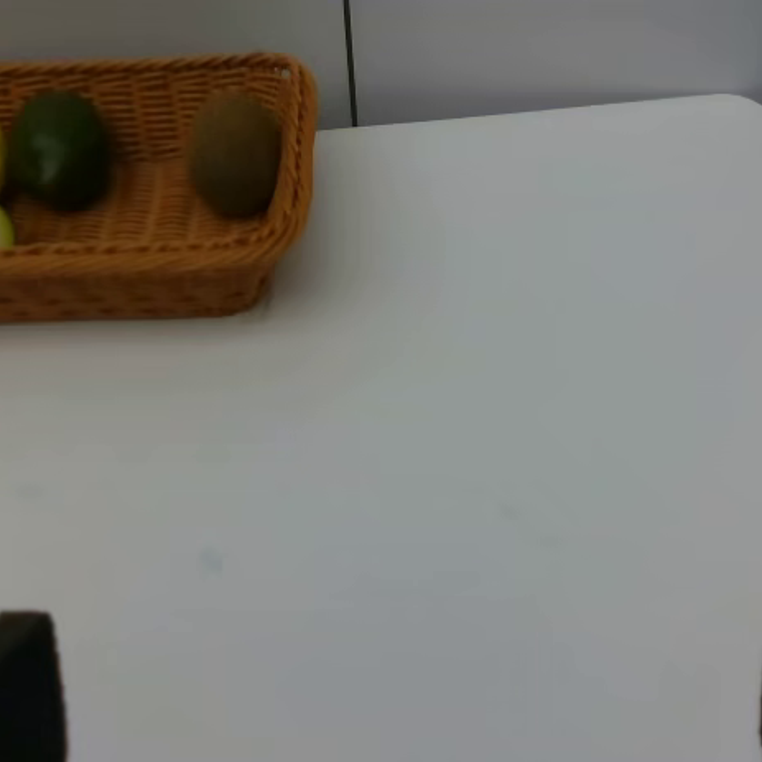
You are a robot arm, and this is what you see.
How far does the hand need to go straight ahead to be even with the orange basket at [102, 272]?
=> About 14.7 in
Camera view: the orange basket left or right of the gripper?
=> Left
